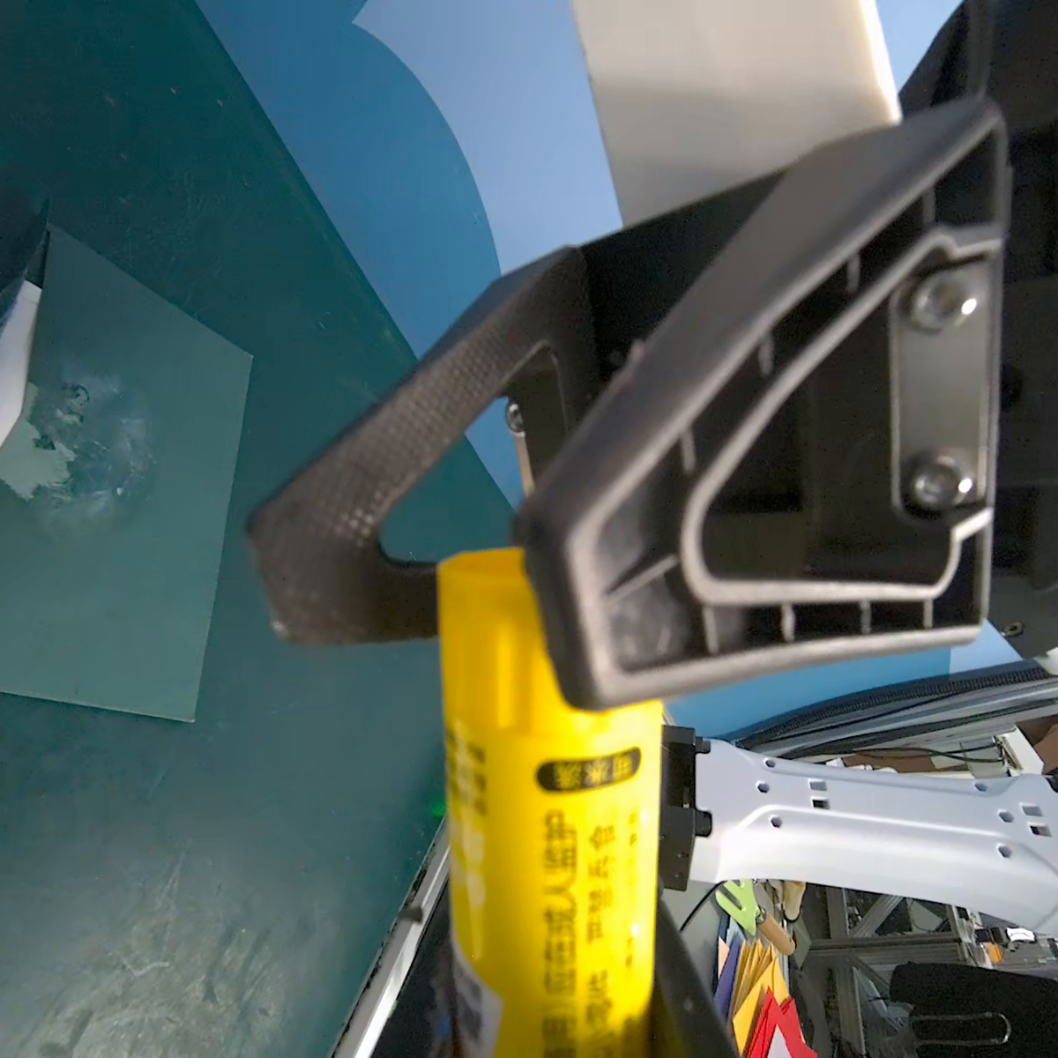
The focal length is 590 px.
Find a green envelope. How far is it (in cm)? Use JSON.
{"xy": [58, 604], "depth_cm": 24.0}
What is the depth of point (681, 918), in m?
0.552
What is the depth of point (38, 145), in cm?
29.0
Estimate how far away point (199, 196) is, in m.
0.363
